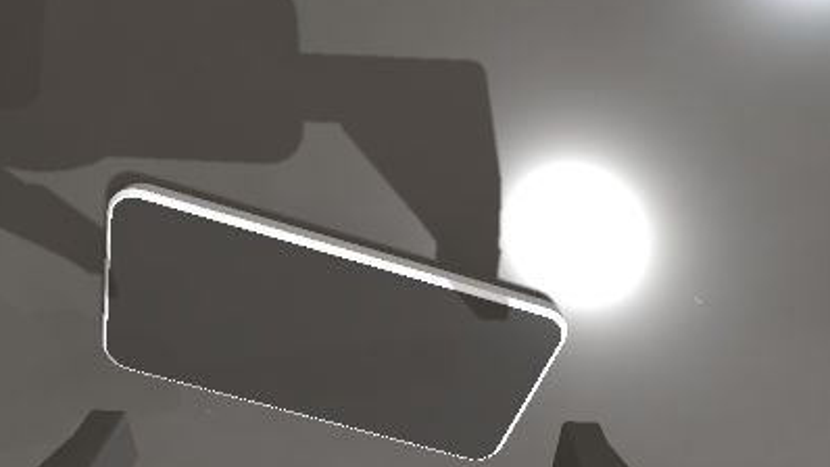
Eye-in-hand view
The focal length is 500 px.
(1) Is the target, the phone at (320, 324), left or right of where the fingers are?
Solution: Left.
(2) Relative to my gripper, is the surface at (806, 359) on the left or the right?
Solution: Right.
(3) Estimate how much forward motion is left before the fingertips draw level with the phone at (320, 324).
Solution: 4.3 cm.
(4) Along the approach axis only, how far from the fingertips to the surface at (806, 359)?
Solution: 4.5 cm.
